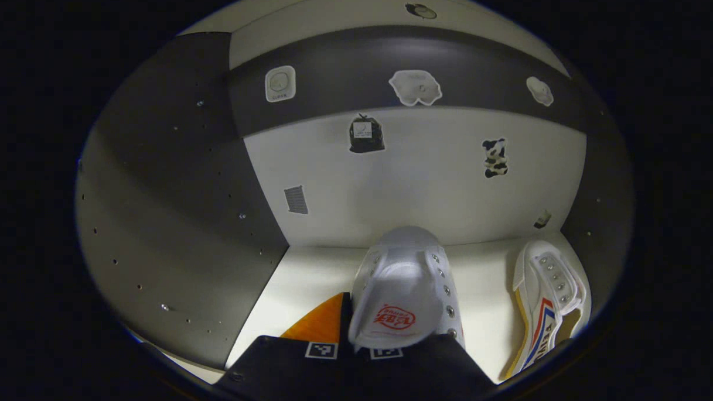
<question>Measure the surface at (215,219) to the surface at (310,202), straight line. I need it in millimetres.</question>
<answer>119</answer>
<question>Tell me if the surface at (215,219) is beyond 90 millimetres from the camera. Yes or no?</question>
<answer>Yes.</answer>
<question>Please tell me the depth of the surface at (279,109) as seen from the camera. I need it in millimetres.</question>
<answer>163</answer>
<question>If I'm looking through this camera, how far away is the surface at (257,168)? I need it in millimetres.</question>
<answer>215</answer>
